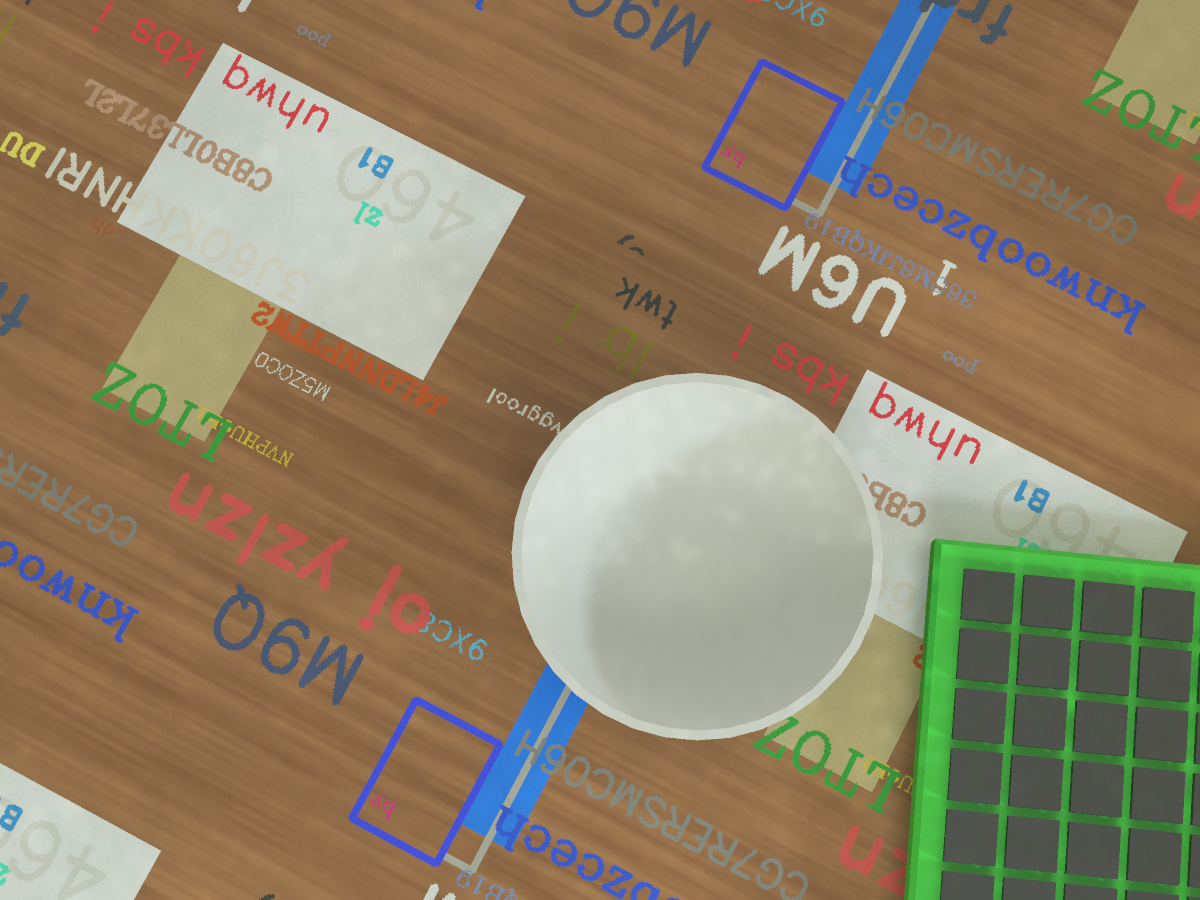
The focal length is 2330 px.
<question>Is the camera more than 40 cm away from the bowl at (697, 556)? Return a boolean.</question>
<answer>True</answer>
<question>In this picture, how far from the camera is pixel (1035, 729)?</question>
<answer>73.0 cm</answer>
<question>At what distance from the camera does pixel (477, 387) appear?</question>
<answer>76.9 cm</answer>
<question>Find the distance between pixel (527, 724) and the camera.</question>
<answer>74.7 cm</answer>
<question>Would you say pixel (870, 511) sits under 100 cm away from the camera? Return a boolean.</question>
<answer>True</answer>
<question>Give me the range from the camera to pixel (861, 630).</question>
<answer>72.2 cm</answer>
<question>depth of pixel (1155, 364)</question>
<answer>77.1 cm</answer>
